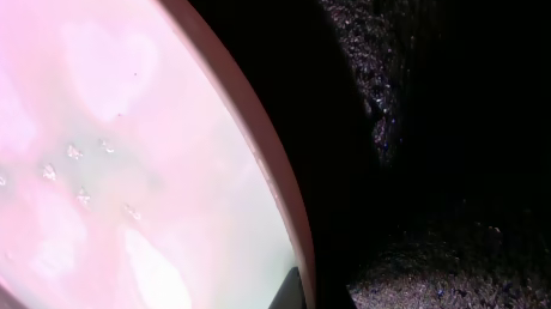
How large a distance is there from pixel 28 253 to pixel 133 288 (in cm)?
5.1

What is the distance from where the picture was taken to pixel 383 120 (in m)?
0.078

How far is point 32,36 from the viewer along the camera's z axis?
103 millimetres

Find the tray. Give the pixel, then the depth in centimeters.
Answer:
(108, 195), 11.7 centimeters

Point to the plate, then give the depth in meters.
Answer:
[85, 159], 0.114 meters

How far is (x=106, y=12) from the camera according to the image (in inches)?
3.46

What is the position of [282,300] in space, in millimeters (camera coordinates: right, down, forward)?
(1, 29, 76)

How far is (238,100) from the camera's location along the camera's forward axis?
79 millimetres

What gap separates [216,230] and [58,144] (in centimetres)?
5.5

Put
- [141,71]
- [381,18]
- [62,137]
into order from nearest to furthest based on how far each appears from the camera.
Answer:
[381,18] < [141,71] < [62,137]

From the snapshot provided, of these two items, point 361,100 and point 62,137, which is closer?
point 361,100

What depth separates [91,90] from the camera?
0.101 metres

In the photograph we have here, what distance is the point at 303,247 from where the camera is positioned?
80mm

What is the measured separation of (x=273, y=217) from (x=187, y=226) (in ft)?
0.091

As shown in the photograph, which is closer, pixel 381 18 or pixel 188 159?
pixel 381 18

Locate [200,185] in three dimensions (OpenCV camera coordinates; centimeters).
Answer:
(-1.8, 0.8, 9.8)

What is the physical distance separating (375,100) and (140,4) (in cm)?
5.2

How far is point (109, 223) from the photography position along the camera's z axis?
122 millimetres

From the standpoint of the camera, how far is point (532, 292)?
0.253ft
